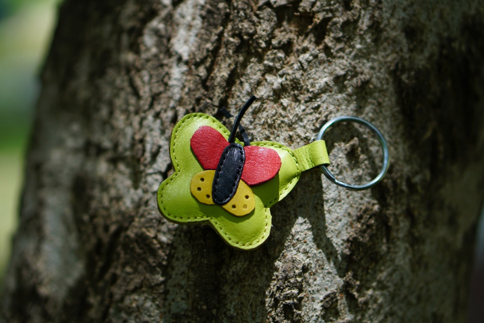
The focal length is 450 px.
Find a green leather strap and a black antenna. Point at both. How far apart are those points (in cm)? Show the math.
Green leather strap: at (312, 155), depth ≈ 20.0 cm
Black antenna: at (239, 118), depth ≈ 19.7 cm
Difference in the image plane ≈ 3.6 cm
Depth difference = 20.0 - 19.7 = 0.3 cm
Total distance = √(difference in the image plane² + depth difference²) = √(3.6² + 0.3²) = 3.6 cm
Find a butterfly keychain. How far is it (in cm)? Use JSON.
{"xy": [240, 175], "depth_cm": 19.2}
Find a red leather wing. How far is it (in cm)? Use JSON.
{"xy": [208, 146], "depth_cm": 19.5}
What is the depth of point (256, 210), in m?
0.192
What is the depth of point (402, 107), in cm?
22.7
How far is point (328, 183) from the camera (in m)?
0.211
